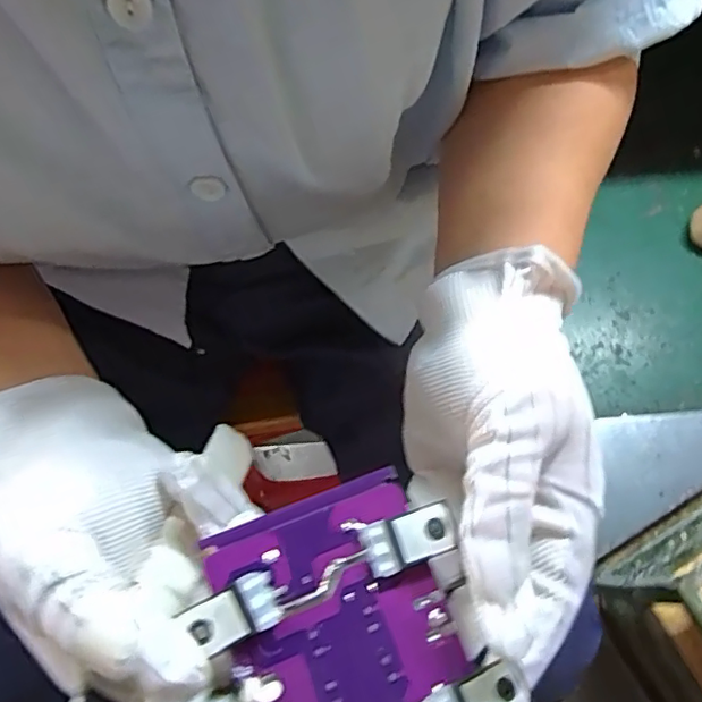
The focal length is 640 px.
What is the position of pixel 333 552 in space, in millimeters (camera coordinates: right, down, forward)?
(-4, 64, 197)

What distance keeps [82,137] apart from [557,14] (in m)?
0.196

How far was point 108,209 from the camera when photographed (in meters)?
0.268

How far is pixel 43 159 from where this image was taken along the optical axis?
245mm

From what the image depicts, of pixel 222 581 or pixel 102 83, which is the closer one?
pixel 222 581

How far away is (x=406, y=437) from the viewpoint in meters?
0.251

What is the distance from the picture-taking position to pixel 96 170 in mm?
252

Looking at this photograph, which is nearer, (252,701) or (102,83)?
(252,701)

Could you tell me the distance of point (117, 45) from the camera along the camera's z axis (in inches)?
8.54

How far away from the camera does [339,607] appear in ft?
0.626

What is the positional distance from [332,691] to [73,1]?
0.217 meters

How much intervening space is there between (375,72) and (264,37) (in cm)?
4.1

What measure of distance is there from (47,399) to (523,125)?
218mm

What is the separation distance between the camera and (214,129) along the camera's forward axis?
240 millimetres

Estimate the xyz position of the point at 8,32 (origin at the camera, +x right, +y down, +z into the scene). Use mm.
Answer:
(-99, -93, 212)

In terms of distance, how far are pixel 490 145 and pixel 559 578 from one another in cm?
18.6

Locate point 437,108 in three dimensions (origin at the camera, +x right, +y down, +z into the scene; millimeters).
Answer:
(43, -110, 303)

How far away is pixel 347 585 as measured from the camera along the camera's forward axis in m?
0.193

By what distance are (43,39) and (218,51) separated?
0.051 m

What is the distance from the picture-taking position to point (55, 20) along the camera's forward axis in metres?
0.210
